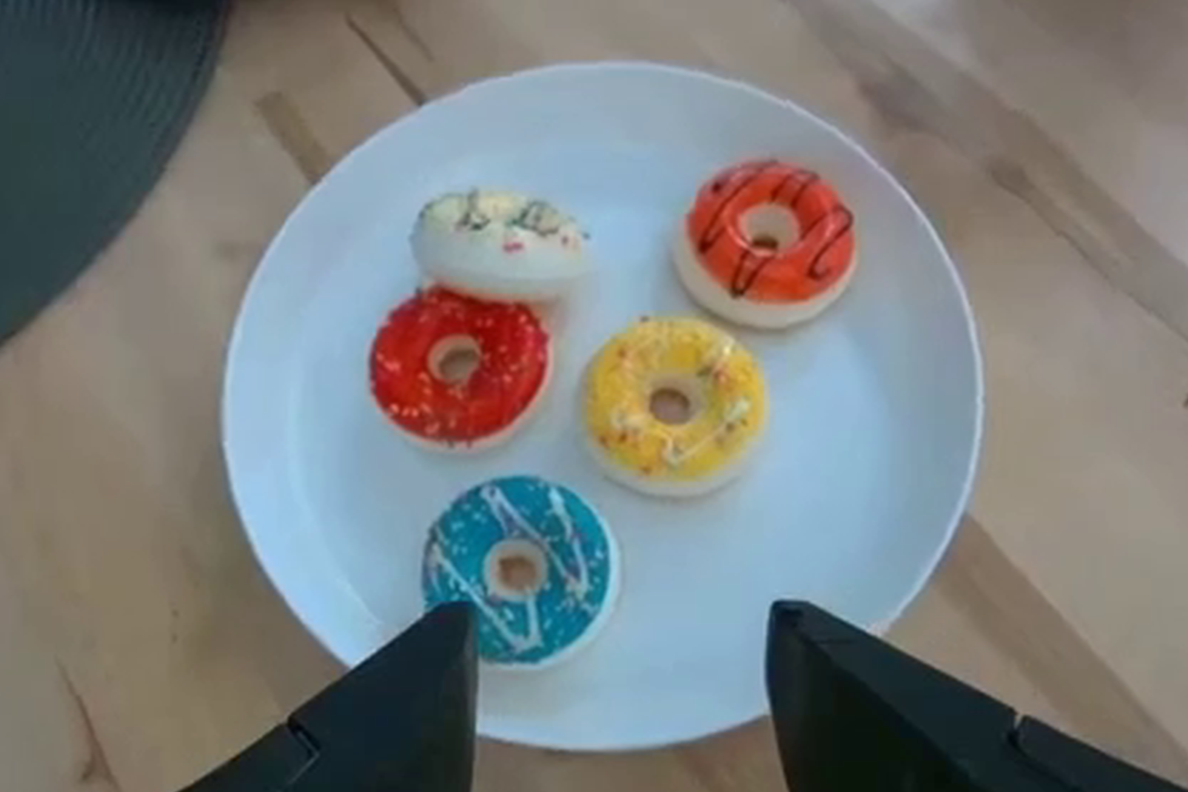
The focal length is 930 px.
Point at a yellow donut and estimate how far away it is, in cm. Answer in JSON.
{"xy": [676, 357], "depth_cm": 24.2}
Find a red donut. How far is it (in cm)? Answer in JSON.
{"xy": [454, 403], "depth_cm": 24.1}
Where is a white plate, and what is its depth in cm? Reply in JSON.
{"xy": [599, 138], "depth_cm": 28.0}
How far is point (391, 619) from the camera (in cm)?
23.9
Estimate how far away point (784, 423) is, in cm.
25.2
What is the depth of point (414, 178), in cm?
27.6
